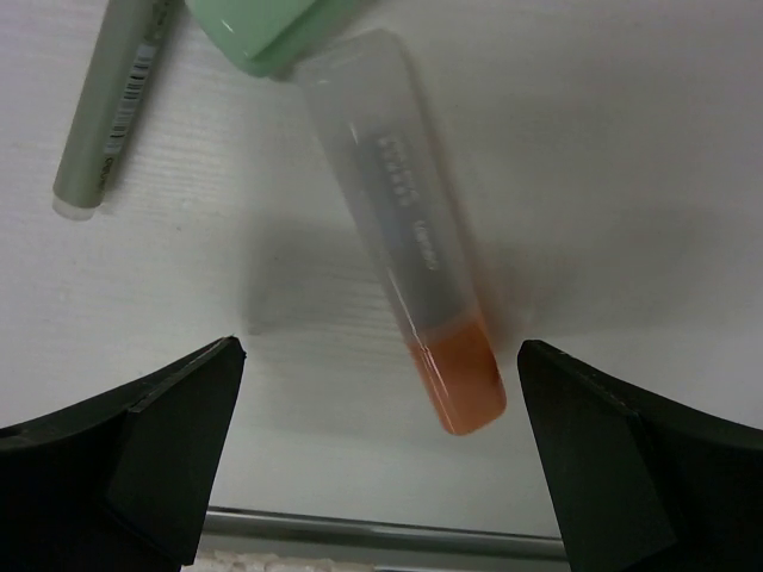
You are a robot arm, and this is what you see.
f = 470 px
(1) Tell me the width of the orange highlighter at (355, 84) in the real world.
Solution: 1.0 in
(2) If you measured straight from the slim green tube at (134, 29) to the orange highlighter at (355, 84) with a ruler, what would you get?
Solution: 2.0 in
